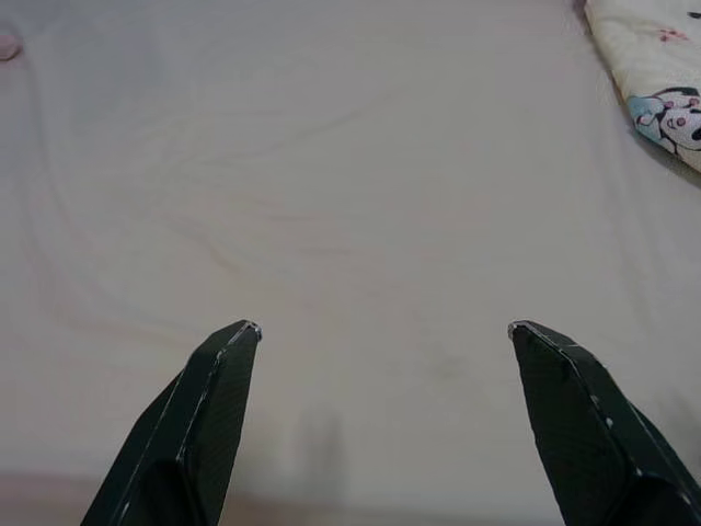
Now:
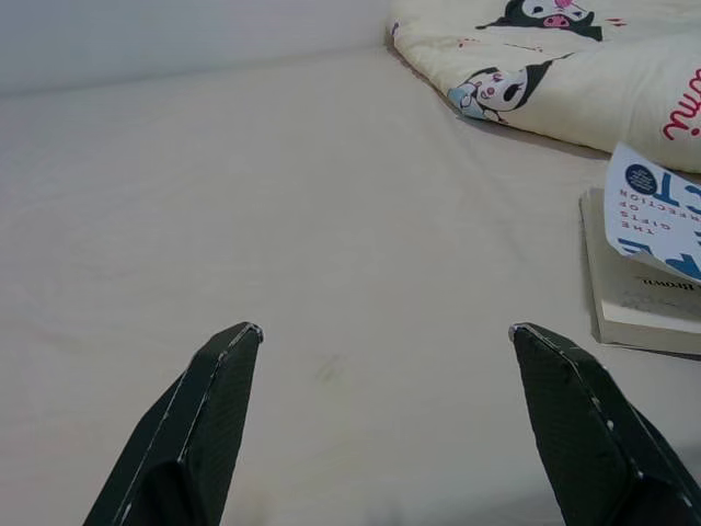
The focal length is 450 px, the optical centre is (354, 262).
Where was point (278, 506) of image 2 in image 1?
[395, 476]
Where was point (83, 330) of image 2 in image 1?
[254, 267]
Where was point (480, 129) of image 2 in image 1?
[649, 154]
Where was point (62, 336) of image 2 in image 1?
[238, 268]
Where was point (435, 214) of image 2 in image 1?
[578, 246]
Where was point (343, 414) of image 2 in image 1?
[457, 419]
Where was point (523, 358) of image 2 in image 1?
on the gripper
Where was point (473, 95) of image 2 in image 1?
[658, 117]
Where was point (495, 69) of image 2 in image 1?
[695, 92]
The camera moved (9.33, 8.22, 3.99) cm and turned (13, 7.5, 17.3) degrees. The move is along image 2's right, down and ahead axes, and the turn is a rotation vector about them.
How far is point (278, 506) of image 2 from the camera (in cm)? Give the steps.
In image 1: (395, 476)
Lens distortion: small
With the camera's turn undone = (395, 476) rotated by (-13, -7.5, -17.3) degrees = (425, 596)
Shift in x = 425 - 278 = 147 px
Pixels from centre = 425 - 354 = 71 px
Depth = (focal length · move right - pixels from centre · move ahead) / shift = (450 · 9.33 - 71 · 3.99) / 147 = (4198.5 - 283.29) / 147 = 3915.21 / 147 = 26.6 cm
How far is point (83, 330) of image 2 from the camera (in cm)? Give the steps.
In image 1: (254, 267)
Lens distortion: small
With the camera's turn undone = (254, 267) rotated by (-13, -7.5, -17.3) degrees = (208, 414)
Shift in x = 208 - 83 = 125 px
Pixels from centre = 208 - 354 = -146 px
Depth = (focal length · move right - pixels from centre · move ahead) / shift = (450 · 9.33 - (-146) · 3.99) / 125 = (4198.5 - (-582.54)) / 125 = 4781.04 / 125 = 38.2 cm
